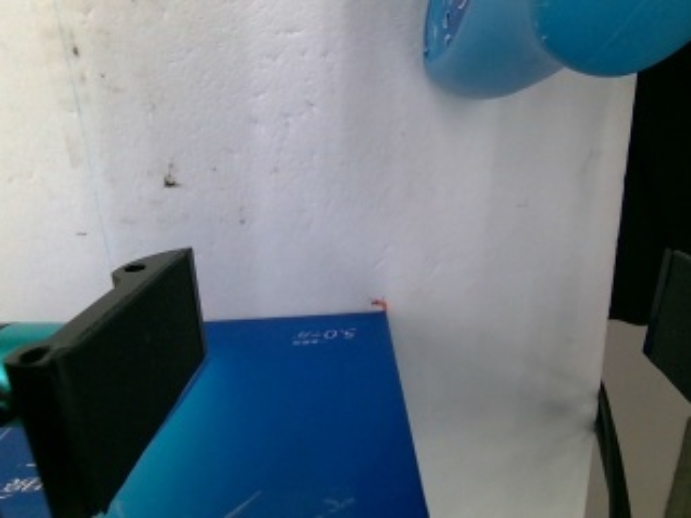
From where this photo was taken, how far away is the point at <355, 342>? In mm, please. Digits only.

245

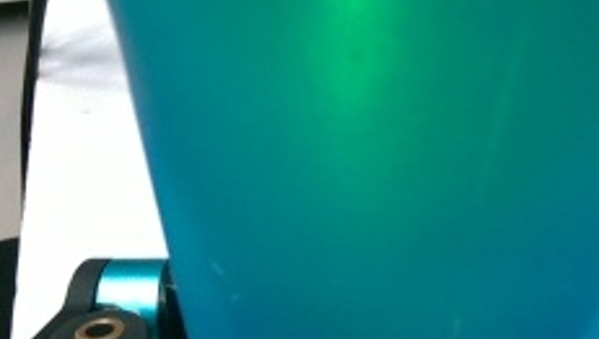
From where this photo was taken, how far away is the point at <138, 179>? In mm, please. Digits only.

235

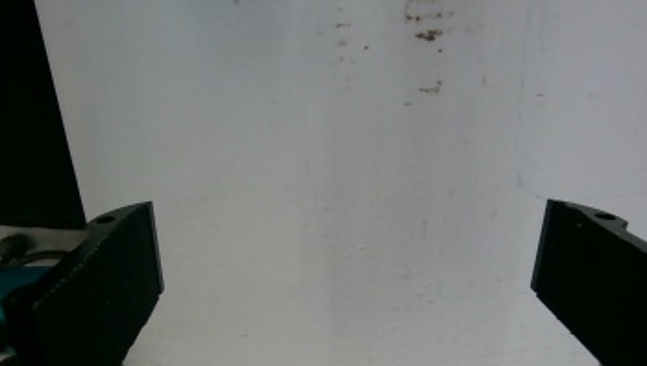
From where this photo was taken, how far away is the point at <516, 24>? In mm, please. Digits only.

259

